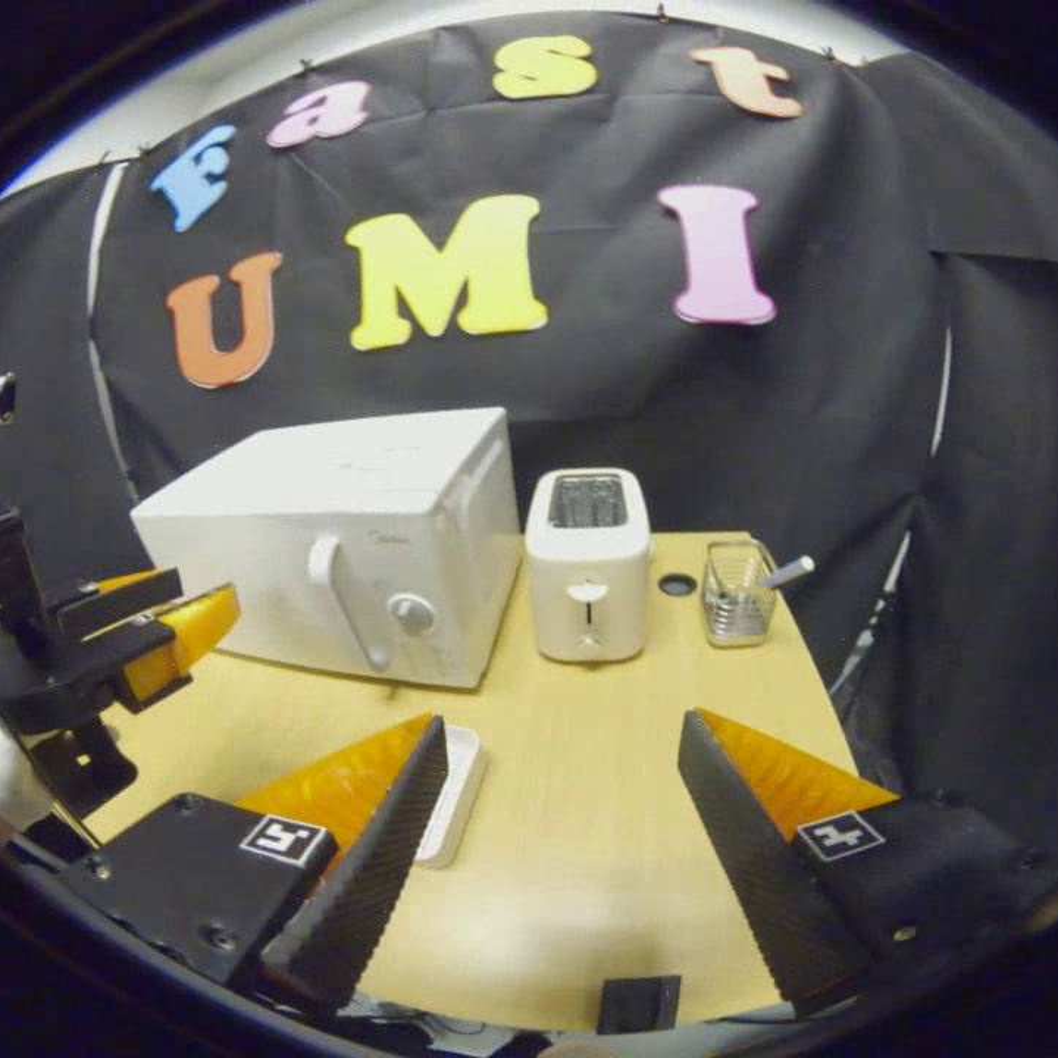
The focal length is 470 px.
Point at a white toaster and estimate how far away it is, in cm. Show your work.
Location: (588, 523)
Edge pixels: (526, 565), (648, 565)
Span in the image = 648 - 526 = 122 px
Actual span ≈ 12.1 cm
Depth = focal length × actual span / span in the image = 470 × 12.1 / 122 = 46.6 cm
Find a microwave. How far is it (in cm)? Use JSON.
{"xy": [353, 519], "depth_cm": 37.0}
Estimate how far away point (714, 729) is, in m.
0.124
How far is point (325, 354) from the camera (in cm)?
77.5
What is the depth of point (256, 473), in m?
0.475
